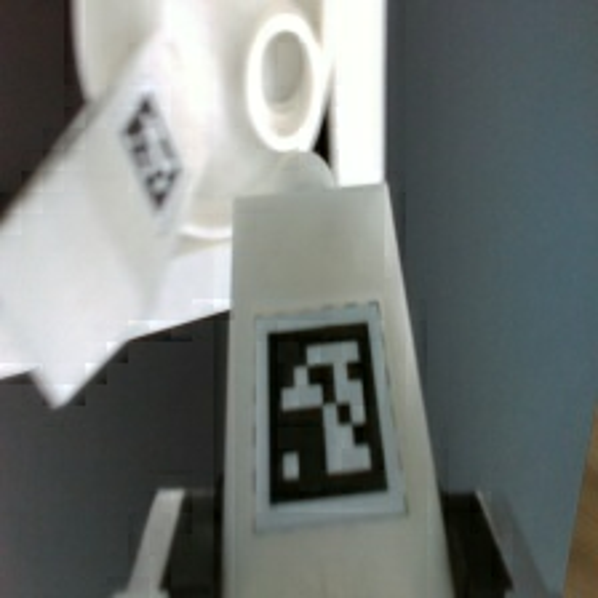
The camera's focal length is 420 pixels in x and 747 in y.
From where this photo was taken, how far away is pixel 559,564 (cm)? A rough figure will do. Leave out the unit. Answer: 34
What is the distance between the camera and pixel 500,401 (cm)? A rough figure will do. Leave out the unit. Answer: 28
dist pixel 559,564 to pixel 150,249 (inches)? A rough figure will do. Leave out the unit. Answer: 14
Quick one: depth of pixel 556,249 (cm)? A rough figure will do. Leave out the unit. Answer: 25
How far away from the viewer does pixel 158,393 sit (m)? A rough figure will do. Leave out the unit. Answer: 0.25
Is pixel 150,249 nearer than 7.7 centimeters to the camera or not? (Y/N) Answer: N
